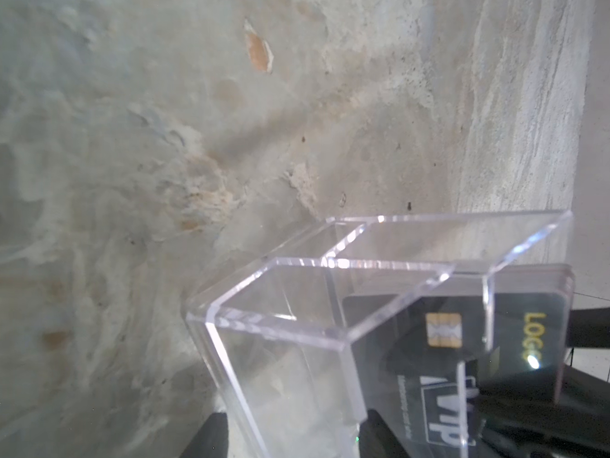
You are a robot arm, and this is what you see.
Input: Relative to the camera, is the spot at pixel (81, 333) nearer than the spot at pixel (234, 172)?
Output: yes
Input: Relative to the camera, is the spot at pixel (367, 44) nearer than the spot at pixel (53, 35)?
Output: no
Input: Is the spot at pixel (60, 384) out past 0.16 m from the camera?
Output: no
